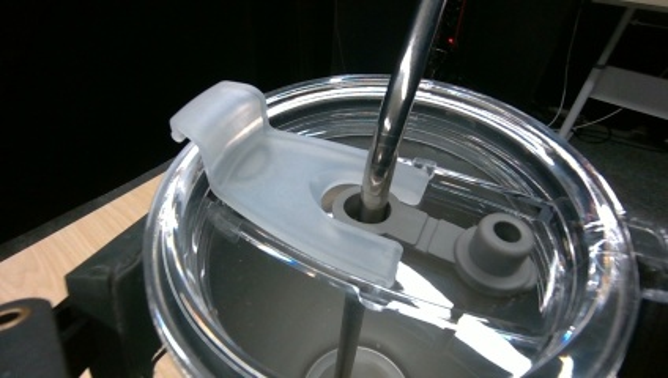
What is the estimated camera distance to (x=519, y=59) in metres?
1.408

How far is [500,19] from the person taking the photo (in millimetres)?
1360

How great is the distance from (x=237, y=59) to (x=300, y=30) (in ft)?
0.973

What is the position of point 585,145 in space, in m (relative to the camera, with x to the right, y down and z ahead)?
(1.202, -0.205, 1.621)

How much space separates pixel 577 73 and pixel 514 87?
29.4cm

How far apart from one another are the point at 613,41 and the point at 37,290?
6.071ft

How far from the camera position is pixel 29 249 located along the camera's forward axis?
1.436 ft

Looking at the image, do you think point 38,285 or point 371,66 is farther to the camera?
point 371,66

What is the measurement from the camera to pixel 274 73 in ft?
5.362

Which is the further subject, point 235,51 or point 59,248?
point 235,51

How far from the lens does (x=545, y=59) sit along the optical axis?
135.1cm

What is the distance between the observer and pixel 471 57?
1.506 metres

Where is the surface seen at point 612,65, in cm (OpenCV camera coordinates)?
(115.2, -51.0, 140.5)

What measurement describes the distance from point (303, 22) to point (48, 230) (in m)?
1.223

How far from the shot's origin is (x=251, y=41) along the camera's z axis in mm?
1469

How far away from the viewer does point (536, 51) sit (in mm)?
1355

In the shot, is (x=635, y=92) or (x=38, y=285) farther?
(x=635, y=92)
